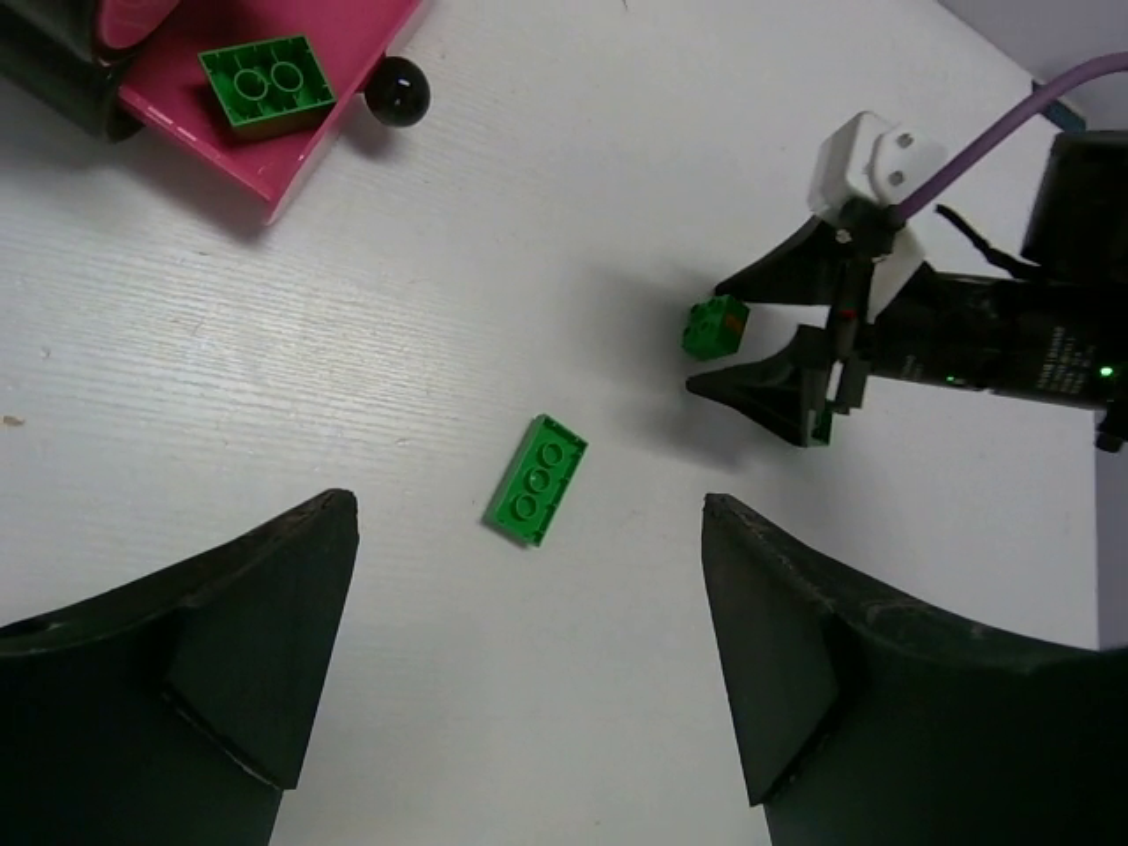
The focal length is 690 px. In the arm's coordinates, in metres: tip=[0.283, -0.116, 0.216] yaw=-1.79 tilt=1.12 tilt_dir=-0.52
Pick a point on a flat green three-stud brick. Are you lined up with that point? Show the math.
Flat green three-stud brick: pixel (538, 480)
Where the gripper would land if lowered vertically: (317, 522)
Error right in the picture ≈ 0.112 m
Error up in the picture ≈ 0.023 m
Picture right, in the arm's axes = (cos(yaw), sin(yaw)) = (cos(-1.79), sin(-1.79)) = (-0.217, -0.976)
Picture up, in the arm's axes = (-sin(yaw), cos(yaw)) = (0.976, -0.217)
Move = error right × picture right + error up × picture up = 0.112 × (-0.217, -0.976) + 0.023 × (0.976, -0.217) = (-0.002, -0.114) m
Target = tip + move = (0.283, -0.116) + (-0.002, -0.114) = (0.281, -0.230) m
Distance to move = √((-0.002)² + (-0.114)²) = 0.114 m
Lined up (within 0.02 m)? 0.114 ≥ 0.02, so no
